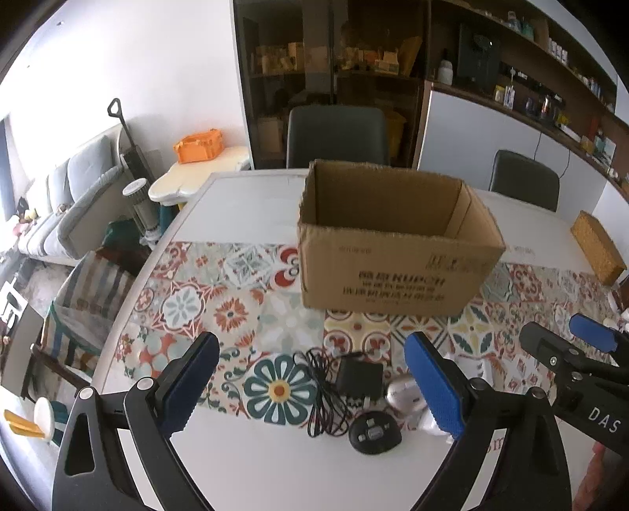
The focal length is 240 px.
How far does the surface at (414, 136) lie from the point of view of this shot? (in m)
roughly 0.962 m

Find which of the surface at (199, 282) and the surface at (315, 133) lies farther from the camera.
the surface at (315, 133)

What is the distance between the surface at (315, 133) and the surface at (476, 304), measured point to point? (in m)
roughly 0.779 m

